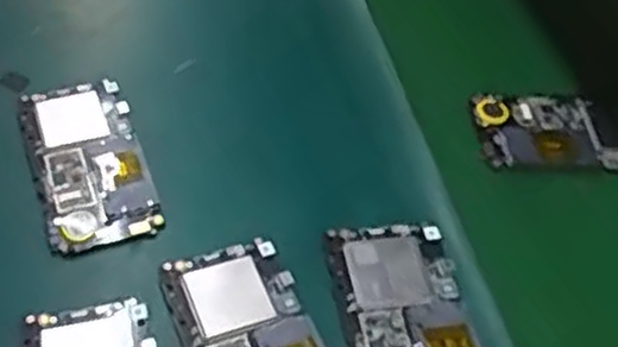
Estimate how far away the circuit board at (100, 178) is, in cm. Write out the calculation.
Endpoints: (70, 87), (109, 247)
Actual size ≈ 10.1 cm
Size in the image = √((109 − 70)² + (247 − 87)²) = 165 px
Focal length ≈ 870 px
Distance = focal length × actual size / size in the image = 870 × 10.1 / 165 = 53.3 cm
